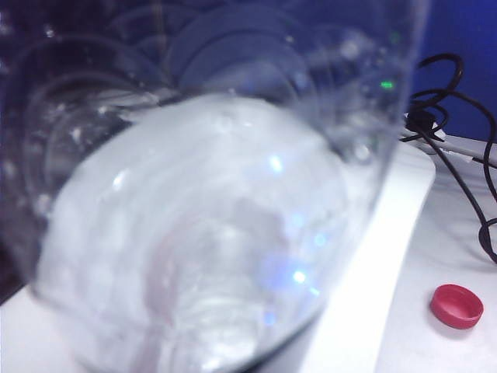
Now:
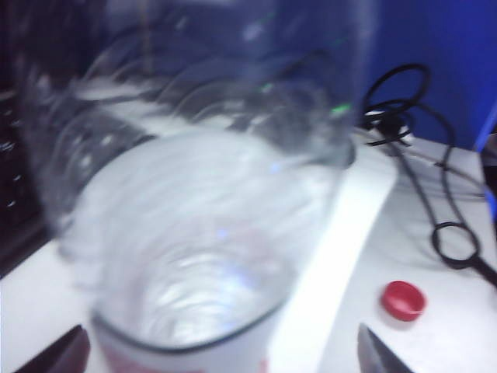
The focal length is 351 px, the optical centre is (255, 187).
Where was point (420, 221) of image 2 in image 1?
[464, 220]
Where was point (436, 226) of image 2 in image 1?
[486, 223]
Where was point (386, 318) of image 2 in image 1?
[438, 325]
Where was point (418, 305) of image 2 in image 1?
[473, 311]
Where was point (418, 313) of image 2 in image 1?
[474, 320]
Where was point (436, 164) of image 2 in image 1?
[474, 159]
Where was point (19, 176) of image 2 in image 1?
moved
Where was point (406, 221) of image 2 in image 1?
[449, 220]
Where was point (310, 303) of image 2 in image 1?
[353, 311]
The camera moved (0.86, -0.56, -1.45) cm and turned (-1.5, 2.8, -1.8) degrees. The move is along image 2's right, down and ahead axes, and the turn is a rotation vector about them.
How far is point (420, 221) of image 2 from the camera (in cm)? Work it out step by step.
In image 1: (464, 220)
Lens distortion: small
Corrected for the turn = (464, 220) rotated by (1.5, -2.8, 1.8) degrees = (440, 216)
Disparity in x = 440 - 420 = 20 px
Pixels from centre = 440 - 255 = 185 px
Depth = (focal length * move right - pixels from centre * move ahead) / disparity = (351 * 0.86 - 185 * (-1.45)) / 20 = (301.86 - (-268.25)) / 20 = 570.11 / 20 = 28.5 cm
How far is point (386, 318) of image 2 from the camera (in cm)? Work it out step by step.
In image 1: (438, 325)
Lens distortion: small
Corrected for the turn = (438, 325) rotated by (1.5, -2.8, 1.8) degrees = (411, 317)
Disparity in x = 411 - 386 = 25 px
Pixels from centre = 411 - 255 = 156 px
Depth = (focal length * move right - pixels from centre * move ahead) / disparity = (351 * 0.86 - 156 * (-1.45)) / 25 = (301.86 - (-226.2)) / 25 = 528.06 / 25 = 21.1 cm
